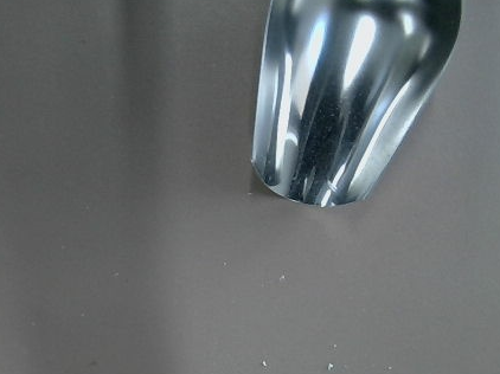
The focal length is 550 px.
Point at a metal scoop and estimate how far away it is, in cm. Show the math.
Location: (357, 55)
Edges: (259, 80), (425, 100)
Size in pixels = √((425 − 259)² + (100 − 80)²) = 167 px
Actual size ≈ 9.1 cm
Distance = focal length × actual size / size in pixels = 550 × 9.1 / 167 = 30.0 cm
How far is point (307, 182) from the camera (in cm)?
31.7
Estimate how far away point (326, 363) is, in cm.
34.0
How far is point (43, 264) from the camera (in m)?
0.34
